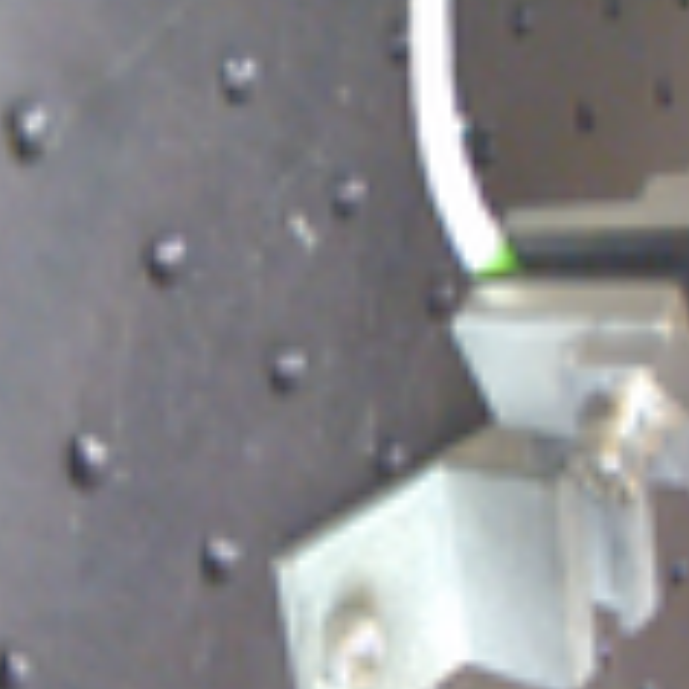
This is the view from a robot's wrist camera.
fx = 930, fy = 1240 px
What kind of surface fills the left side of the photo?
A dark surface with small raised bumps
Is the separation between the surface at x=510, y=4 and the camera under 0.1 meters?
Nope.
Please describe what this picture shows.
The picture is a blurry close-up of angled, silvery metal pieces with bolt-like fasteners, next to a dark studded surface and a curved white strip.
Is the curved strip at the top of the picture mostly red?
No, the curved strip is mostly white, with a bit of green at its lower end.
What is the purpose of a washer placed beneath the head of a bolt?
A washer spreads the load of the bolt over a wider area and helps protect the surface beneath it.
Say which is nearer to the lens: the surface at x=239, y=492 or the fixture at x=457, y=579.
surface at x=239, y=492
